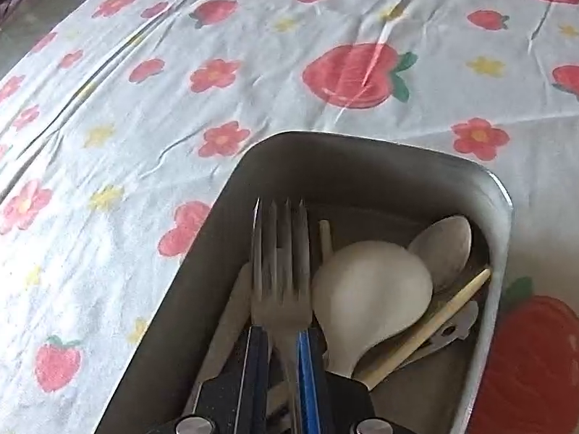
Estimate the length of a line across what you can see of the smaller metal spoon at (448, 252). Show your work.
True span ≈ 2.7 cm
Opposite edges: (431, 224), (461, 273)
Apparent span = √((461 - 431)² + (273 - 224)²) = 57 px
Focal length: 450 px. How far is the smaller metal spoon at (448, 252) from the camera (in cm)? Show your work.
Distance = focal length · true span / apparent span = 450 · 2.7 / 57 = 21.3 cm
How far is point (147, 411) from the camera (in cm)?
16.9
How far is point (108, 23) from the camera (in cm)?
46.7
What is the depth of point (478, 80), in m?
0.28
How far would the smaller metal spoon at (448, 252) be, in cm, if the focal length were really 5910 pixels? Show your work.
Distance = focal length · true span / apparent span = 5910 · 2.7 / 57 = 279.9 cm
